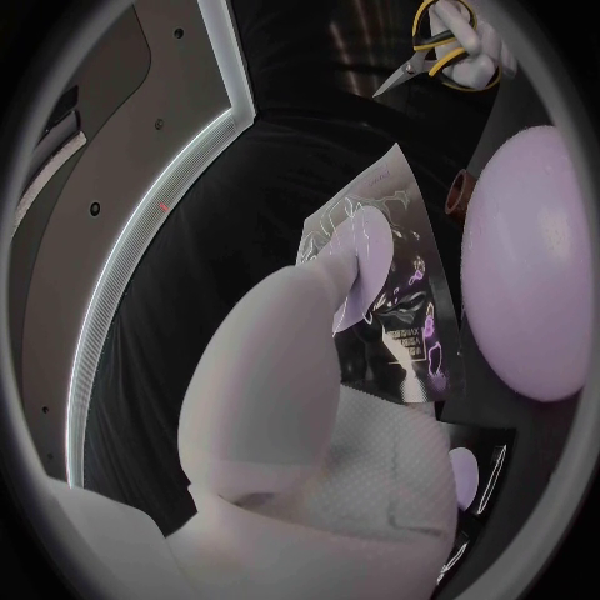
Verify: the spot at pixel (233, 160) has smaller depth from the camera than the spot at pixel (260, 240).
No.
Verify: the spot at pixel (276, 190) has smaller depth from the camera than the spot at pixel (273, 249).
No.
What's the distance from my viewpoint to the spot at pixel (184, 141) (metres)?
It's about 0.882m away.
Tell me how far it is between the spot at pixel (206, 251) and the spot at pixel (276, 190). Give it in metres.
Just about 0.478m.
Estimate the camera's range to the spot at pixel (206, 251). Give it in metres.
It's 0.837m away.
Please give distance of the spot at pixel (233, 160) from the spot at pixel (164, 285). Give it in metres.
Around 0.898m.
